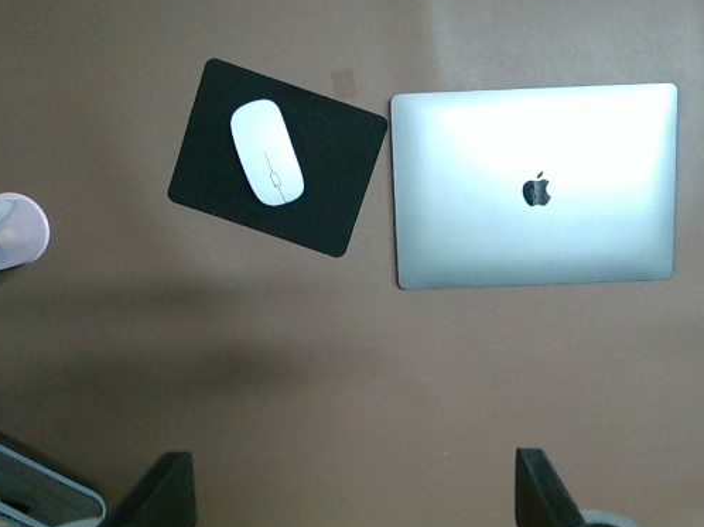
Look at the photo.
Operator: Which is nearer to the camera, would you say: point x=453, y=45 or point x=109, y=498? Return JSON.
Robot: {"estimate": "point x=453, y=45"}
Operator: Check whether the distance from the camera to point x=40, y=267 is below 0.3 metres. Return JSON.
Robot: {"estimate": false}
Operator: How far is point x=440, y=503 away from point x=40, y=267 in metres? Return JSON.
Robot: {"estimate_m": 0.538}
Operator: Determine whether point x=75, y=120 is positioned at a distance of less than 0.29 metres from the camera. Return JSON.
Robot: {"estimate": false}
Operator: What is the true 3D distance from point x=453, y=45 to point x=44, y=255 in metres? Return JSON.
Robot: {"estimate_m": 0.510}
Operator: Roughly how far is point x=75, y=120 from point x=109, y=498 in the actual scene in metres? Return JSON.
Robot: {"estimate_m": 0.445}
